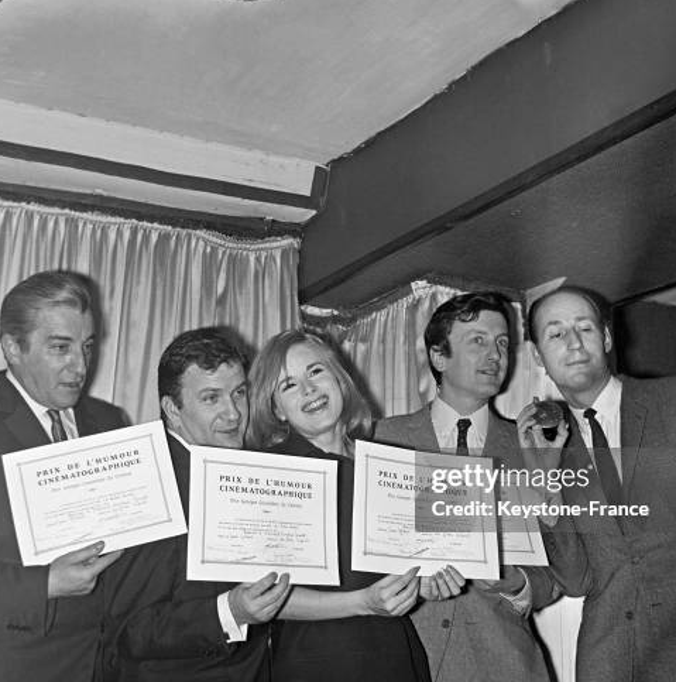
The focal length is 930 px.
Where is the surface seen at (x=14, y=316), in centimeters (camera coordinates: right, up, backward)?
(-55, 4, -159)

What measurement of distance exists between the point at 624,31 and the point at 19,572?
3.99 feet

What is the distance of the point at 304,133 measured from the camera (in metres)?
1.85

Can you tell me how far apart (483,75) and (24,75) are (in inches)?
32.0

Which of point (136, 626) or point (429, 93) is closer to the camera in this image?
point (136, 626)

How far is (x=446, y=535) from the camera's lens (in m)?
1.49

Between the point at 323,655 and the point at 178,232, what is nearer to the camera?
the point at 323,655

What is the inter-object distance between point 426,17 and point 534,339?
2.05ft

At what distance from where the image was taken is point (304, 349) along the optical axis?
5.59 feet

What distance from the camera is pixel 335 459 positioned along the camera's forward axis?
5.03 ft

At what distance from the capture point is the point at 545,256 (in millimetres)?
1775

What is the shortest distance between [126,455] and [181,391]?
0.25 m

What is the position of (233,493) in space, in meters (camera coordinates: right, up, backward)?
(-0.16, -0.23, -1.43)

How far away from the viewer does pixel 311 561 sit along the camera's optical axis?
144 cm

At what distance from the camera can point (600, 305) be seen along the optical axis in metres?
1.77

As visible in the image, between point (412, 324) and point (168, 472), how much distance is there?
2.16ft

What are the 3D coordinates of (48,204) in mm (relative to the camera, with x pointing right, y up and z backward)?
(-520, 246, -1672)

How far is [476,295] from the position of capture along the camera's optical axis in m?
1.84

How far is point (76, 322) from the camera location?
5.33 feet

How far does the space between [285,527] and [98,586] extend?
0.32 meters

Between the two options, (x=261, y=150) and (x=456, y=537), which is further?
(x=261, y=150)
